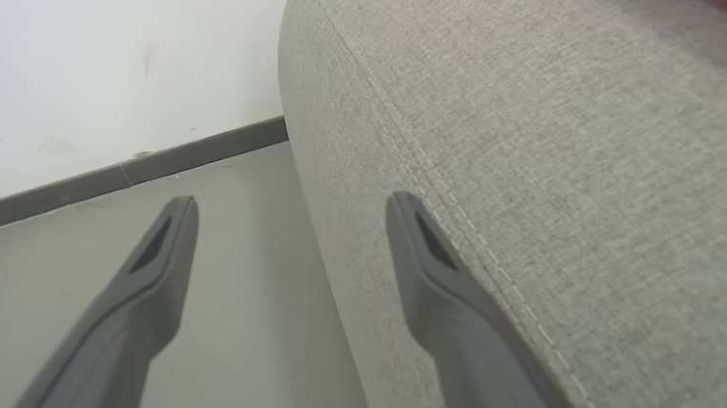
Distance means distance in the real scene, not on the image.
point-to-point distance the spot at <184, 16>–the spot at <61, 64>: 17.4 cm
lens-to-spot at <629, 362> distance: 12.7 cm
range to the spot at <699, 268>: 12.9 cm
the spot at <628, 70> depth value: 16.8 cm
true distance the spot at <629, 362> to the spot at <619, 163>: 5.5 cm
